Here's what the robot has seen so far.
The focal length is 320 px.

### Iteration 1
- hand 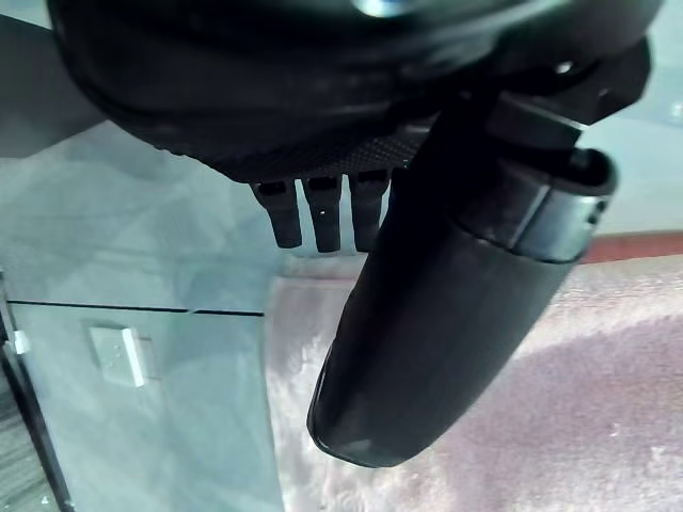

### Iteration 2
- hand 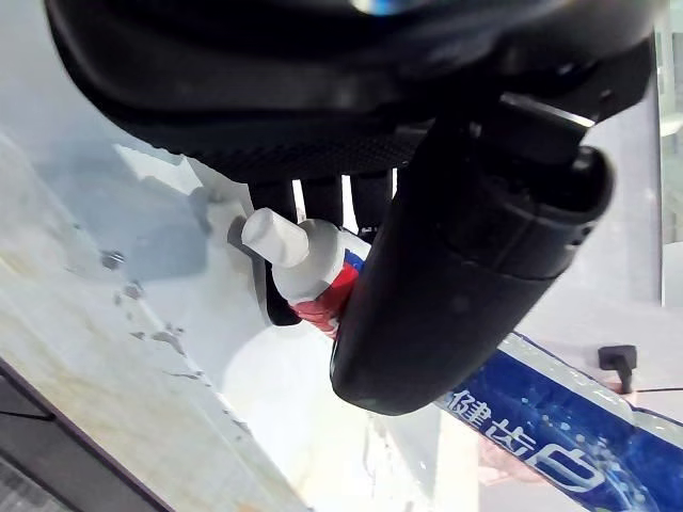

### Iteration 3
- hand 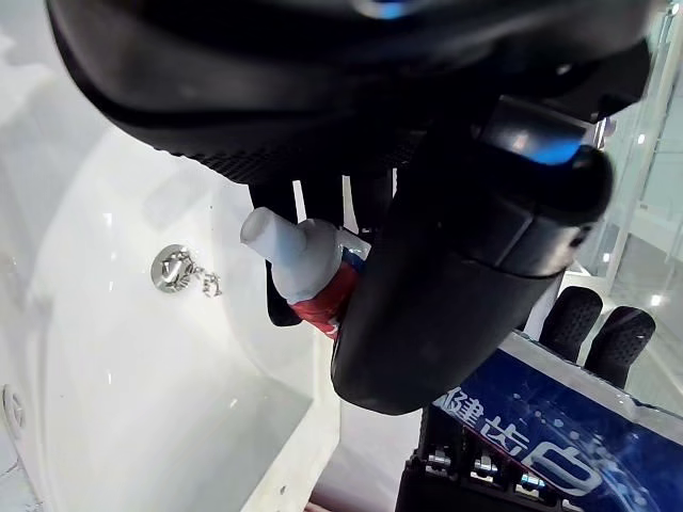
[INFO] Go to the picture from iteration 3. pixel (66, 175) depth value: 254 mm
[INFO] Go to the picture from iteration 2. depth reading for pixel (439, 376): 67 mm
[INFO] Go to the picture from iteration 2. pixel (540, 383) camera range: 94 mm
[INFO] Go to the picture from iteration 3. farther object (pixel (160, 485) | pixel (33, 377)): Pixel (160, 485)
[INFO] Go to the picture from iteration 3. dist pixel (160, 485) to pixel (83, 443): 89 mm
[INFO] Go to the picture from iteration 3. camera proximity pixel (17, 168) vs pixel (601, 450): Pixel (601, 450)
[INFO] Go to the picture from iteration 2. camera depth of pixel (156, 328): 131 mm
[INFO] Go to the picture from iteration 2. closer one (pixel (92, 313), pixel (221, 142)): Pixel (221, 142)
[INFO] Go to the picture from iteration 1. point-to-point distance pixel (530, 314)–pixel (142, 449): 594 mm
